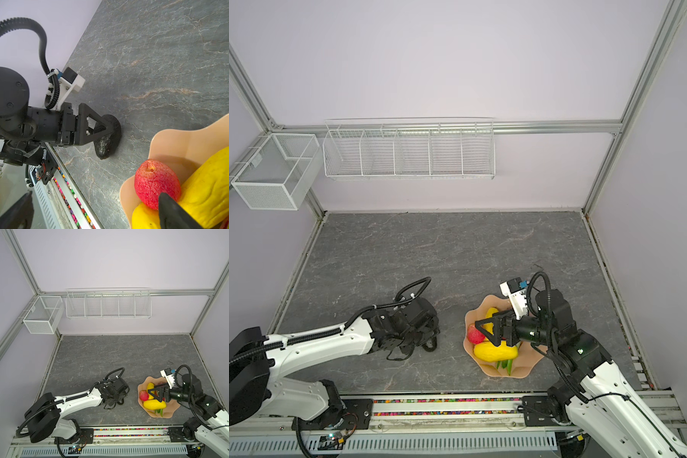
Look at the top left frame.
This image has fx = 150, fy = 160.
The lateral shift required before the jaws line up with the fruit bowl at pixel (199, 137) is 14.4 cm to the right.
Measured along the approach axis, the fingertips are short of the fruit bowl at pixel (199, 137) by 10.2 cm.
